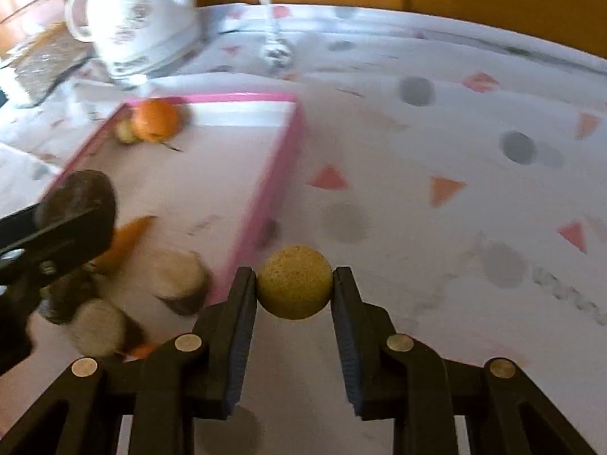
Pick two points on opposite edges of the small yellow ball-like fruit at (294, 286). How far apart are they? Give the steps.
Physical size ≈ 2.5 cm
Edge pixels: (294, 246), (294, 319)
Size in pixels = 319 - 246 = 73 px
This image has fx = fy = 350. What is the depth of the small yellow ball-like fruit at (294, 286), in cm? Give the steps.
Distance = focal length × physical size / size in pixels = 350 × 2.5 / 73 = 12.0 cm
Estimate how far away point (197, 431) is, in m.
0.13
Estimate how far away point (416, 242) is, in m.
0.19
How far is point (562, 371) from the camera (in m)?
0.12
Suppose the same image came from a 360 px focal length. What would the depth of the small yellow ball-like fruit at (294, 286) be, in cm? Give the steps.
Distance = focal length × physical size / size in pixels = 360 × 2.5 / 73 = 12.3 cm
